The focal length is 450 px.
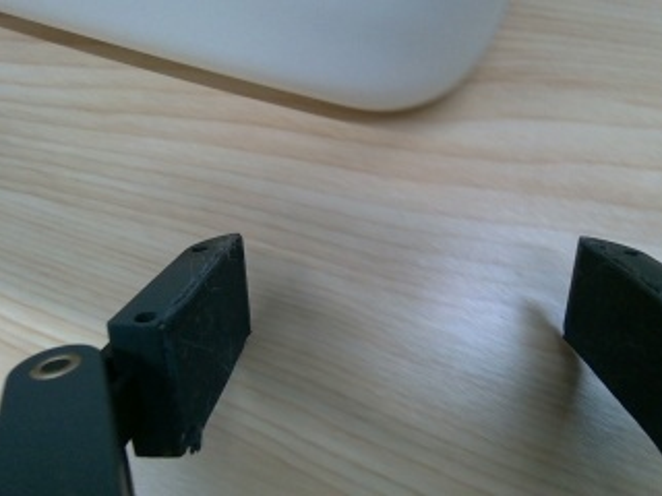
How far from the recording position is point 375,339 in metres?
0.10

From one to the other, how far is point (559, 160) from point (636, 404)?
76 mm

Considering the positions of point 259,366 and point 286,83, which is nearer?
point 259,366

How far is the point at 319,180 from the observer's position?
0.13m

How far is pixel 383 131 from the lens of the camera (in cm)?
13.3

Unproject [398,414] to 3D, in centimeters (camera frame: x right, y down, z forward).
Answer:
(1.5, 3.6, 9.6)

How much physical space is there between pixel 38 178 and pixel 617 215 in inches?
6.26

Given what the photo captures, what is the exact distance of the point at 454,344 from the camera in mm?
102

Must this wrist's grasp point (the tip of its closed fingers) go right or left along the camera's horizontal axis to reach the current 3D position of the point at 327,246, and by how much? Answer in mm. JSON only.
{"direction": "left", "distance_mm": 19}

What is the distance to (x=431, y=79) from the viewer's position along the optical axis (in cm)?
12.7

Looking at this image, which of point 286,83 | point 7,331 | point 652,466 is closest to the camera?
point 652,466

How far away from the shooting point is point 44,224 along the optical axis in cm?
12.5

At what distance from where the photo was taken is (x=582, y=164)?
0.12 meters

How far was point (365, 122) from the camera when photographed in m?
0.14

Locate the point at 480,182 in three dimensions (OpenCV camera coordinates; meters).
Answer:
(0.042, -0.018, 0.121)

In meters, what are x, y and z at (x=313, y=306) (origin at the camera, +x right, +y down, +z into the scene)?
(-0.004, 0.014, 0.109)

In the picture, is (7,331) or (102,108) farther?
(102,108)

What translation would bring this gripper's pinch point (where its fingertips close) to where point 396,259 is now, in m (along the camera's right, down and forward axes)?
(-0.002, -0.004, 0.002)

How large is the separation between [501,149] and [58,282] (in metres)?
0.12

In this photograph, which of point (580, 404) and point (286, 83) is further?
point (286, 83)

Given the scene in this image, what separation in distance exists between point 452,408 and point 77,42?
166 mm

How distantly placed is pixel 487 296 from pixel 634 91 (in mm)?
89

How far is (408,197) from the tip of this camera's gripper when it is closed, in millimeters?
22

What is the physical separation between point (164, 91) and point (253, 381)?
0.317 feet

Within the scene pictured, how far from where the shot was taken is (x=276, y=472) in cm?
9.3

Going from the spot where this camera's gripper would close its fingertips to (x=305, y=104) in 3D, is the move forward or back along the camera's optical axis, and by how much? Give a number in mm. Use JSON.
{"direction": "forward", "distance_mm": 29}

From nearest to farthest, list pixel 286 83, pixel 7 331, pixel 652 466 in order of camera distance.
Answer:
1. pixel 652 466
2. pixel 7 331
3. pixel 286 83
